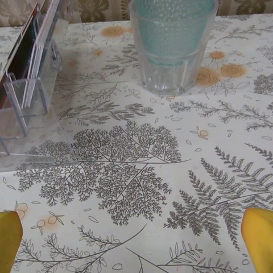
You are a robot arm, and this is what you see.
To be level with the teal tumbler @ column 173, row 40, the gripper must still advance 14.9cm.
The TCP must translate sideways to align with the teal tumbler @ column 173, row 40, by 4.0cm to the right.
